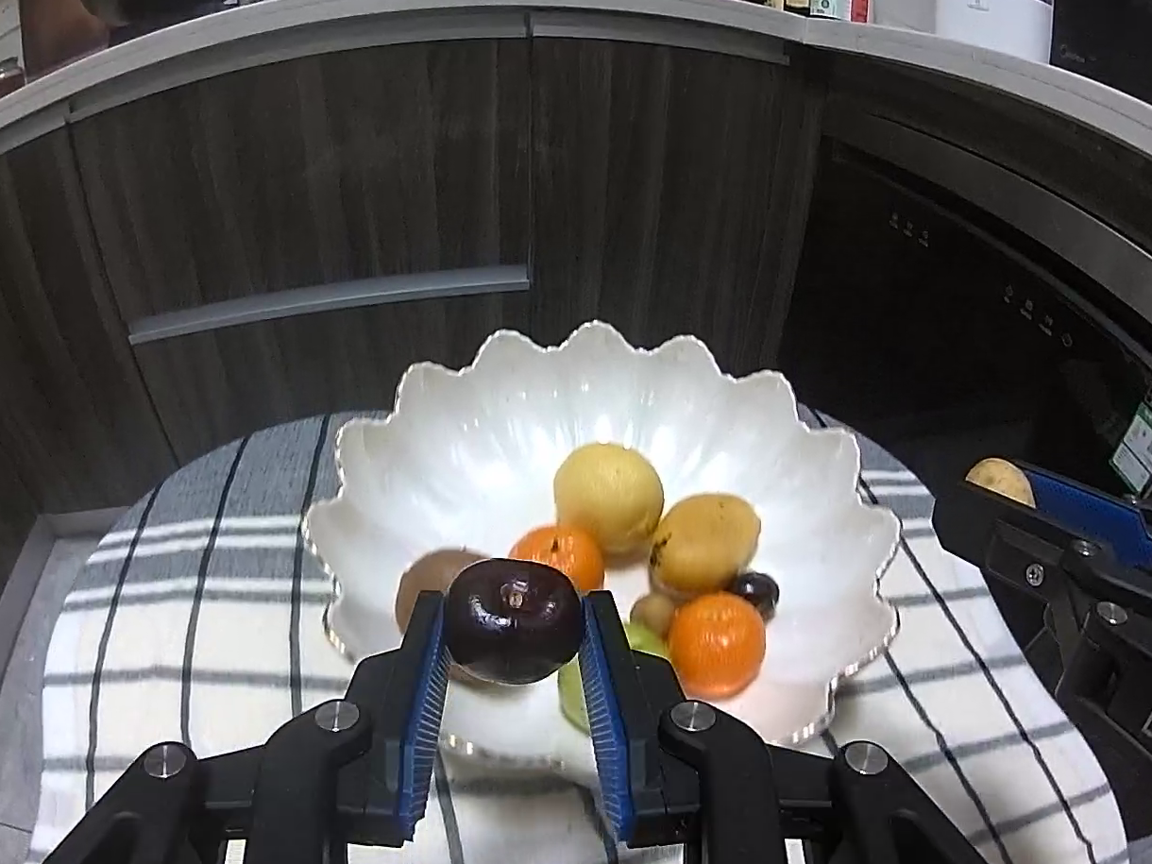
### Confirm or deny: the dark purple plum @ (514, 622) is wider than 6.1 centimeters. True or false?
false

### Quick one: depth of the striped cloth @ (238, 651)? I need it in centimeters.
27.0 centimeters

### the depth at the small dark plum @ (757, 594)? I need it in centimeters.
25.9 centimeters

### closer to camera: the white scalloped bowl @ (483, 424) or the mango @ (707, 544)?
the mango

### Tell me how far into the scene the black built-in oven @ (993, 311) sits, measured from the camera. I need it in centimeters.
41.5 centimeters

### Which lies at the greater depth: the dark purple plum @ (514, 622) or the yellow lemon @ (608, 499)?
the yellow lemon

